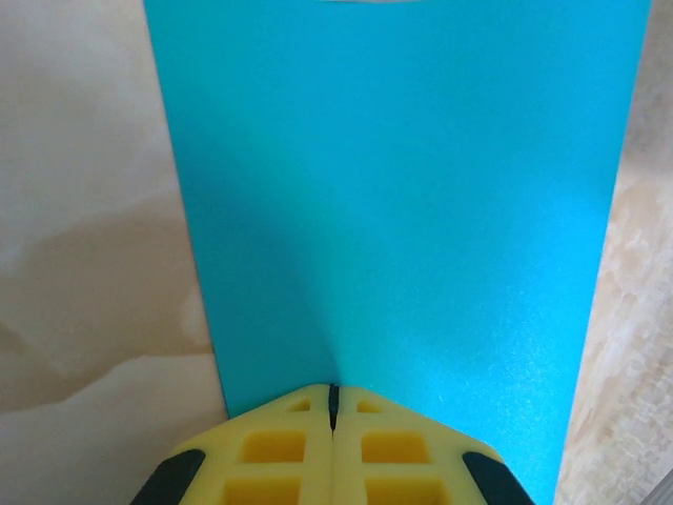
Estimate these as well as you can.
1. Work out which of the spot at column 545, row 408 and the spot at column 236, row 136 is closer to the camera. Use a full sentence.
When the spot at column 545, row 408 and the spot at column 236, row 136 are compared by distance to the camera, the closer is the spot at column 236, row 136.
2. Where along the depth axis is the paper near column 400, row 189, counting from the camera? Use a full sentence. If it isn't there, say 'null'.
The paper near column 400, row 189 sits 8.5 cm from the camera.
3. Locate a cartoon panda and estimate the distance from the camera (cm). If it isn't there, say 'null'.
null
